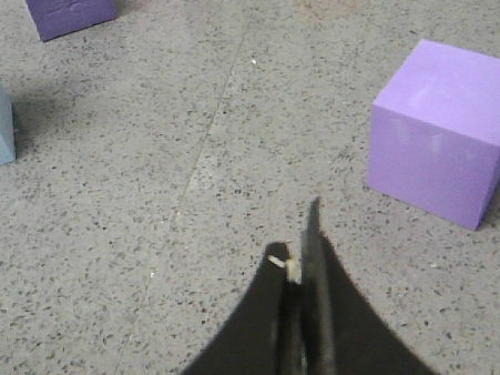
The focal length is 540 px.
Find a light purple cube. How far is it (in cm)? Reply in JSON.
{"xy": [448, 129], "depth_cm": 23.8}
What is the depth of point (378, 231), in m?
0.273
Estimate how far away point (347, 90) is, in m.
0.353
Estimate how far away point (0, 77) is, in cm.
38.4
